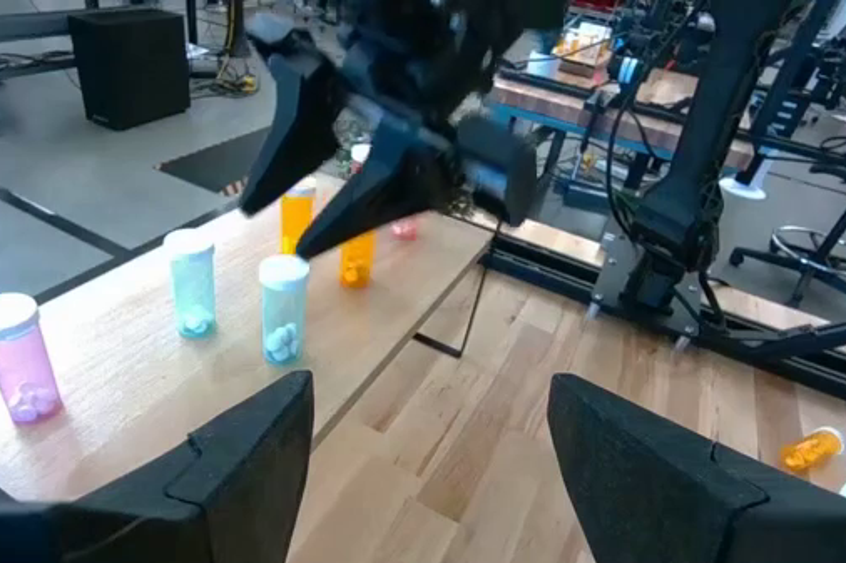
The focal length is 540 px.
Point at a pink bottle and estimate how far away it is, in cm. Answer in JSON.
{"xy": [0, 316], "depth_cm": 22.8}
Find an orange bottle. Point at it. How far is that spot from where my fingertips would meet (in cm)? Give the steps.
Where the fingertips would meet: at (443, 399), depth ≈ 11.0 cm
Orange bottle: at (803, 453), depth ≈ 50.0 cm
Ahead = object depth - fingertip depth = 50.0 - 11.0 = 39.0 cm
Right of the fingertips ≈ 37.3 cm
Down from the fingertips ≈ 12.0 cm
Straight-line distance = √(ahead² + right² + down²) = √(39.0² + 37.3² + 12.0²) = 55.3 cm
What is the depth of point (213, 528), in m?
0.056
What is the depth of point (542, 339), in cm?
61.5
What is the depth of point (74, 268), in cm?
197.7
